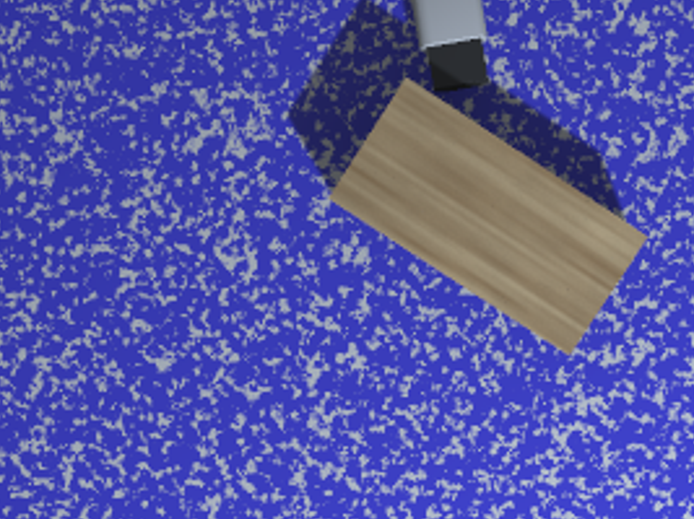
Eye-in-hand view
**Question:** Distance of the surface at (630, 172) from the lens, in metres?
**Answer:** roughly 0.363 metres

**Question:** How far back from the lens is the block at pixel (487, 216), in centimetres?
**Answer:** roughly 34.2 centimetres

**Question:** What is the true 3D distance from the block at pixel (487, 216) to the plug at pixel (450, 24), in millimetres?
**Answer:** roughly 80 millimetres

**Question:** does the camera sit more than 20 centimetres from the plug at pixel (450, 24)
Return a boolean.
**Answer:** true

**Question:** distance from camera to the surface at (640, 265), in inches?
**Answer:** roughly 14.2 inches

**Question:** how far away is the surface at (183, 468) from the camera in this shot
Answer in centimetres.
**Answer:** roughly 38.3 centimetres

